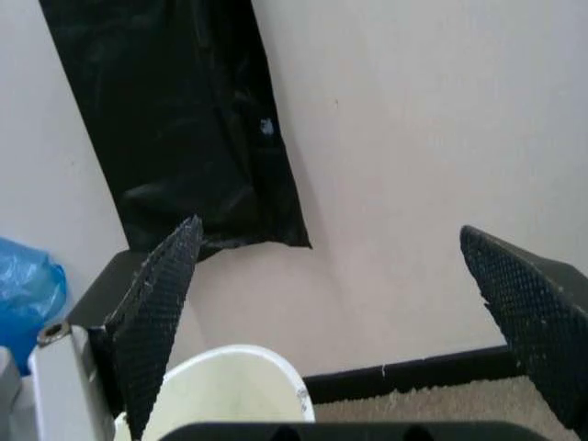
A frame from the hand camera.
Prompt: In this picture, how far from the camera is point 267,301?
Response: Maybe 576 mm.

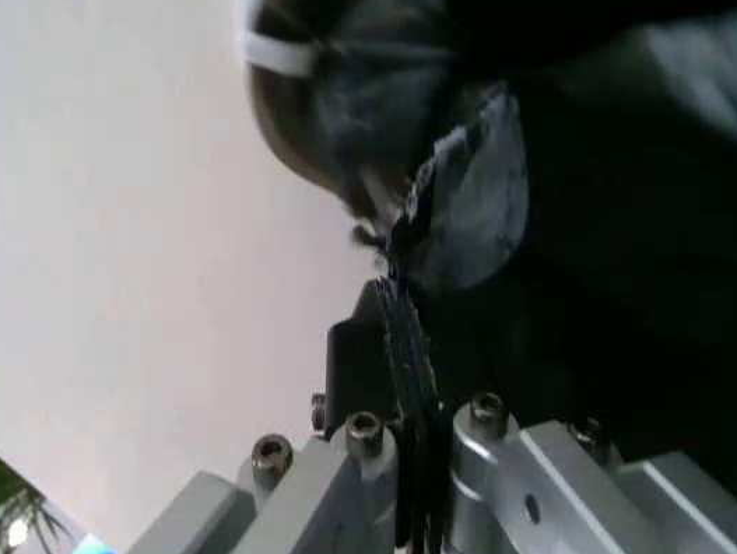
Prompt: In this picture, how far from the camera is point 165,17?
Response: Maybe 190 mm.

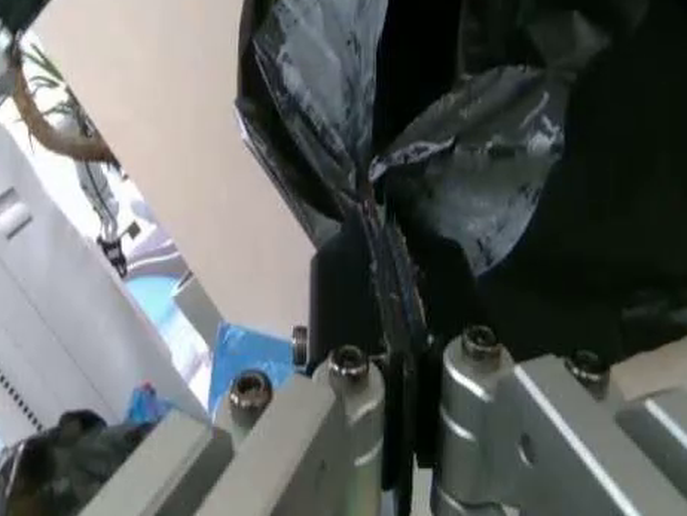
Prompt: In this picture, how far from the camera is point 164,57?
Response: Maybe 495 mm.

